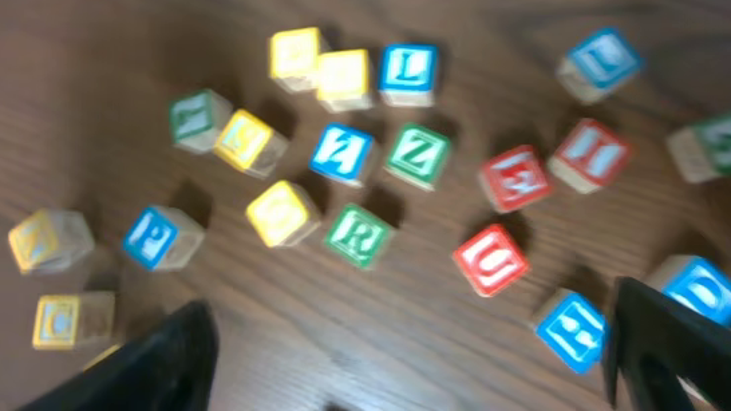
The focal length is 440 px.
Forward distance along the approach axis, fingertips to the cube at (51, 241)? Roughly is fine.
About 16 centimetres along the axis.
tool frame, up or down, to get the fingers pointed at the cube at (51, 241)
You'd move down.
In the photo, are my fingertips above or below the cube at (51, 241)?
The fingertips appear below the cube at (51, 241) in the photo.
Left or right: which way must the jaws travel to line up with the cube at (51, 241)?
Going by the photo, left.
